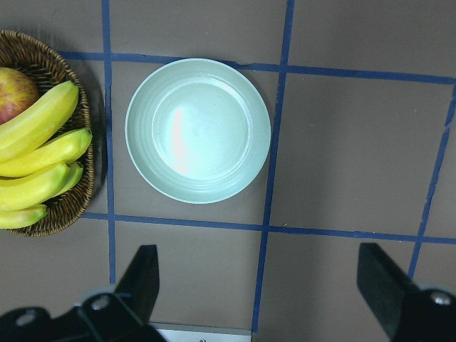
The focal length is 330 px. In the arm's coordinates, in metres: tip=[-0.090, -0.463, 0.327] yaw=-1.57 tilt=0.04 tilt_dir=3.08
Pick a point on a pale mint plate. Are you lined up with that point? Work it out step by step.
Pale mint plate: pixel (198, 126)
Where the gripper would land: (247, 141)
Error right in the image: about -0.068 m
Error up in the image: about 0.021 m
Image right, in the arm's axes = (cos(yaw), sin(yaw)) = (cos(-1.57), sin(-1.57)) = (0.001, -1.000)
Image up, in the arm's axes = (-sin(yaw), cos(yaw)) = (1.000, 0.001)
Move = error right * image right + error up * image up = -0.068 * (0.001, -1.000) + 0.021 * (1.000, 0.001) = (0.021, 0.068) m
Target = tip + move = (-0.090, -0.463) + (0.021, 0.068) = (-0.069, -0.395) m
Length of the move = sqrt(0.021^2 + 0.068^2) = 0.071 m
Lined up (within 0.02 m)? 0.071 >= 0.02, so no
